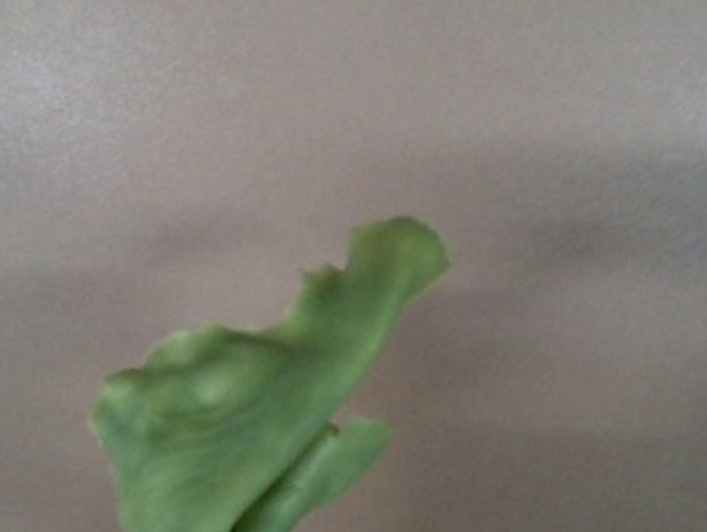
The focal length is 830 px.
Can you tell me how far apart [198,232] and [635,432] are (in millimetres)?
134

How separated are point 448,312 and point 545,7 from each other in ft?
0.274

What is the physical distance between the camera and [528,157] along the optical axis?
229mm

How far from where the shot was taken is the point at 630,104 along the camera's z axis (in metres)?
0.228

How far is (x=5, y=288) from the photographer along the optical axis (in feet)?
0.755

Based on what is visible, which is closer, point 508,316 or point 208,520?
point 208,520

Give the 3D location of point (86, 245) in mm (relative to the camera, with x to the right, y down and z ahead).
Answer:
(-76, -6, 229)

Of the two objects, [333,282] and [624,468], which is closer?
[333,282]

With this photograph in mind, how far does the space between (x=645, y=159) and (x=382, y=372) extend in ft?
0.295

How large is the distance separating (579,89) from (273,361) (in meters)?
0.131

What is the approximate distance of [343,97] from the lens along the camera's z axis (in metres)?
0.225

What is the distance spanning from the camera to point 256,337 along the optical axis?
137 mm

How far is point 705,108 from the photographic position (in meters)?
0.228

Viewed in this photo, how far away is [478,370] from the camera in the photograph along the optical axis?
237mm

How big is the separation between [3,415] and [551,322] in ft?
0.527

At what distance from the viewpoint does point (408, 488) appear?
0.242 m

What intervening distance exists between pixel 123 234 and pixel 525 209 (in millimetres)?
111

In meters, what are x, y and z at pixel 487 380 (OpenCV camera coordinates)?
(0.037, 0.032, 0.238)

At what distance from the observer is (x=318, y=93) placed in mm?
225

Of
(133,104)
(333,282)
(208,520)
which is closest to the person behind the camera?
(208,520)

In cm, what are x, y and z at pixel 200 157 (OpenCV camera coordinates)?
(-4.2, -3.0, 22.6)

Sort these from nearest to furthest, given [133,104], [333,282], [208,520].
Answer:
[208,520]
[333,282]
[133,104]

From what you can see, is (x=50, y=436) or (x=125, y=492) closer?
(x=125, y=492)
